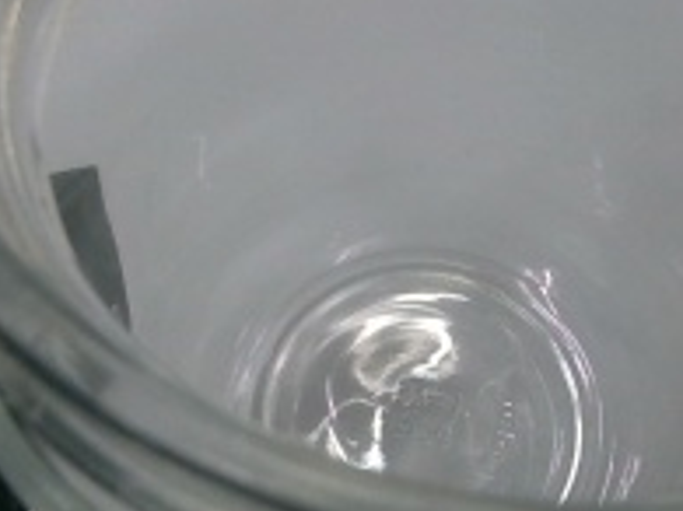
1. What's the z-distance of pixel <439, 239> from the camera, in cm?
18.4
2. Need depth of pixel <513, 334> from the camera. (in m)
0.169
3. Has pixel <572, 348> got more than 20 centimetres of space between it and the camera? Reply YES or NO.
NO
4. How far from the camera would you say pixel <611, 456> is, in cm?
15.6
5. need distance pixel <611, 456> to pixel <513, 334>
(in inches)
1.3
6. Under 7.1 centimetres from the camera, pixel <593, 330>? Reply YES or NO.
NO
